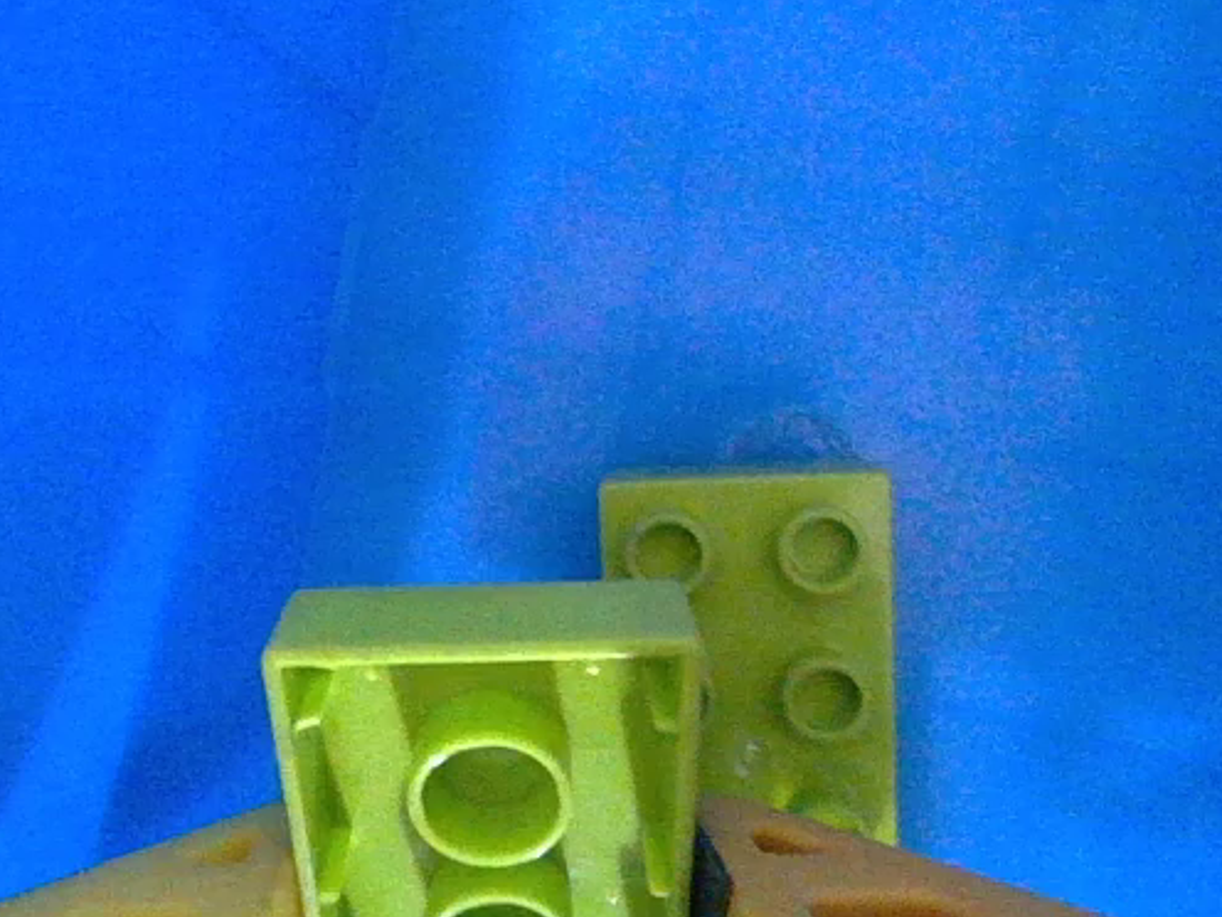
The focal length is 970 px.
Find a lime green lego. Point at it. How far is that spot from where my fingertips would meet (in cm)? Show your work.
Where the fingertips would meet: pixel (501, 851), depth ≈ 9.3 cm
Lime green lego: pixel (489, 743), depth ≈ 7.4 cm
Ahead = object depth − fingertip depth = 7.4 − 9.3 = -1.9 cm
Right of the fingertips ≈ -0.1 cm
Down from the fingertips ≈ -1.6 cm
Total distance = √(ahead² + right² + down²) = √((-1.9)² + (-0.1)² + (-1.6)²) = 2.5 cm
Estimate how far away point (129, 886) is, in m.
0.073
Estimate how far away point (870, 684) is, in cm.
10.4
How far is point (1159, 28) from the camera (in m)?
0.108
